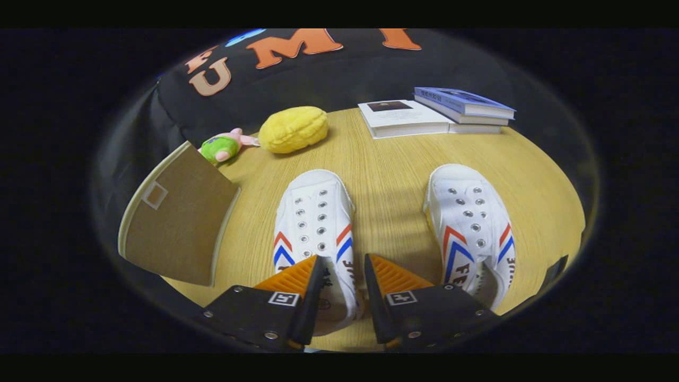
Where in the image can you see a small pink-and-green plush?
[225, 146]

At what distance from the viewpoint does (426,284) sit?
7.2 centimetres

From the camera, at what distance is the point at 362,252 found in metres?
0.138

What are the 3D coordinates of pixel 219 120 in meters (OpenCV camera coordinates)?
(-0.513, -0.326, 0.463)

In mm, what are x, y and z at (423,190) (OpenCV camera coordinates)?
(124, -2, 168)

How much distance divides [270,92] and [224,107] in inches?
9.25

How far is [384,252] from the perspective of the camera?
13.2cm

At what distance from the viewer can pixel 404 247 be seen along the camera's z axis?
13.0cm

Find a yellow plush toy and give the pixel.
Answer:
(293,129)

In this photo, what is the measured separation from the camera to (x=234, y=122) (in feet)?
1.590

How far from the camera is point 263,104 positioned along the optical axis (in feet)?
1.451

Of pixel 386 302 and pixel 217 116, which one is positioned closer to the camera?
pixel 386 302

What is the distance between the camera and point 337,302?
90mm

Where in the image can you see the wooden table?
(387, 159)

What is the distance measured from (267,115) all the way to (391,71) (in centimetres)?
49.0

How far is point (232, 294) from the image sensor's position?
58mm

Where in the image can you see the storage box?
(175,223)

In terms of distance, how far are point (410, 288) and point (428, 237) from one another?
0.078 metres

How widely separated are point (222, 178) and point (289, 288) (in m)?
0.236

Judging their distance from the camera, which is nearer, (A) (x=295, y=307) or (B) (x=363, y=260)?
(A) (x=295, y=307)
